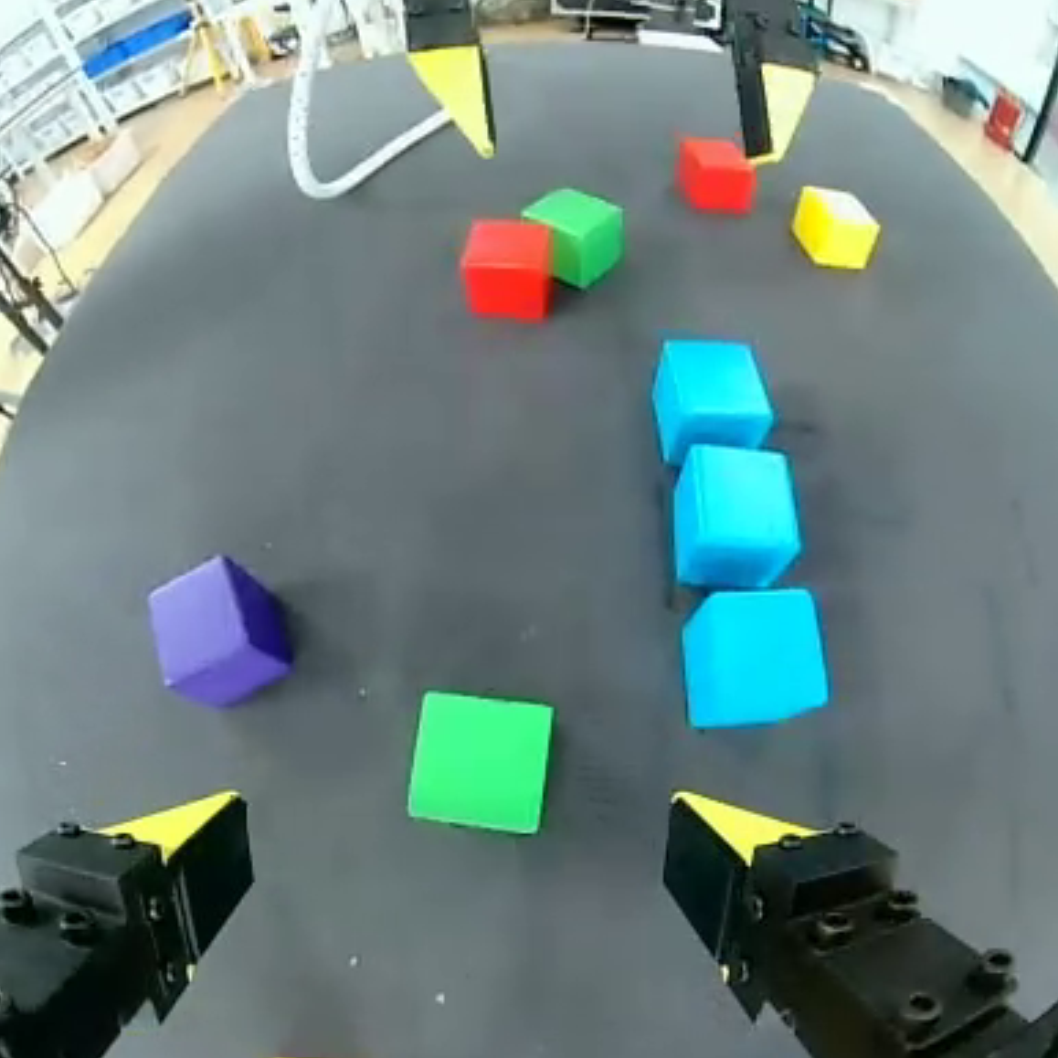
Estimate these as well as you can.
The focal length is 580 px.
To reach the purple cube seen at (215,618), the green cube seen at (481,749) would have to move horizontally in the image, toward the left.
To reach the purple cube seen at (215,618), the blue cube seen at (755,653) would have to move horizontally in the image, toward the left.
